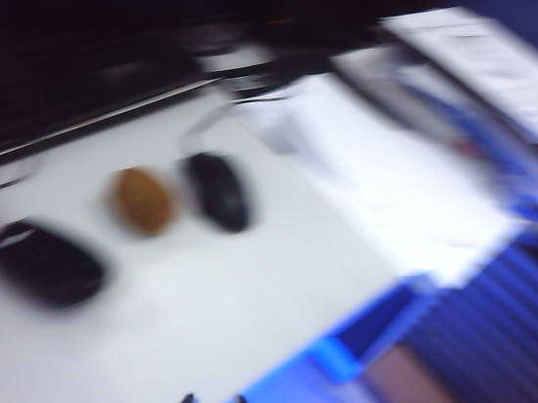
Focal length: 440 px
0.03 m of clearance, enough for the kiwi?

No.

I'd like the distance from the camera to the kiwi. Use metres. A rough figure will do. Digits only.

0.41

